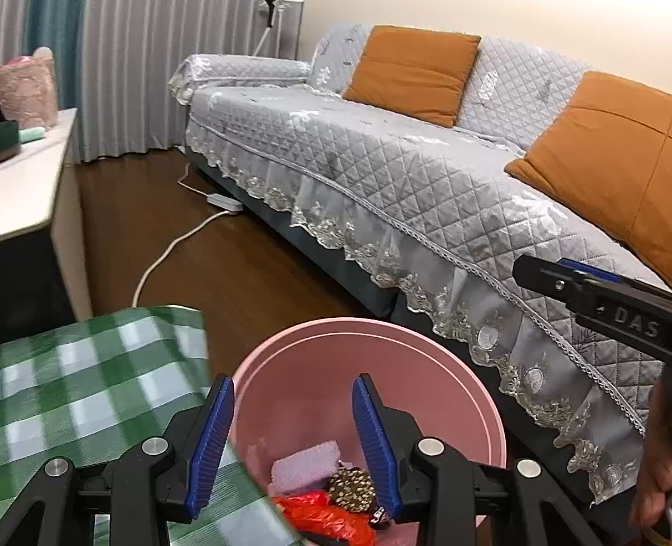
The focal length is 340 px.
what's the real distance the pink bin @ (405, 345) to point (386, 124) 23 in
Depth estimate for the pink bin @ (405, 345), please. 14 in
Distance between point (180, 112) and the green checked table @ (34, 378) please 81 in
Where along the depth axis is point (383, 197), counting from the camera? 24 in
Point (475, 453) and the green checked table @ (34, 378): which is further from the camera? point (475, 453)
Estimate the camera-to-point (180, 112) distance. 70 in
